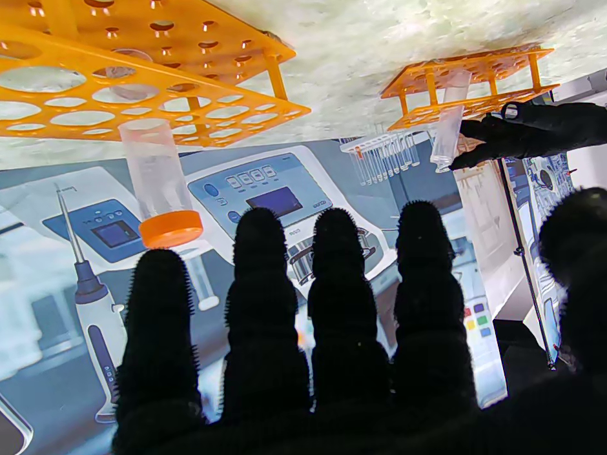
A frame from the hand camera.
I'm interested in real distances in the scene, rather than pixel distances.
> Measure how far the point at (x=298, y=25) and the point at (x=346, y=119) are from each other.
As the crow flies, the point at (x=298, y=25) to the point at (x=346, y=119) is 359 millimeters.
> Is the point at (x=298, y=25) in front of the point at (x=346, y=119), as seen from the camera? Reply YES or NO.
YES.
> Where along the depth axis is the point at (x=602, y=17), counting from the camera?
The distance between the lens and the point at (x=602, y=17) is 379 millimeters.
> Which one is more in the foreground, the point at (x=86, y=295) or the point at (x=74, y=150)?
Depth-wise, of the point at (x=86, y=295) and the point at (x=74, y=150), the nearer is the point at (x=74, y=150).
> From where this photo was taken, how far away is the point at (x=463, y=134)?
The distance from the camera to the point at (x=463, y=134) is 465 millimeters.
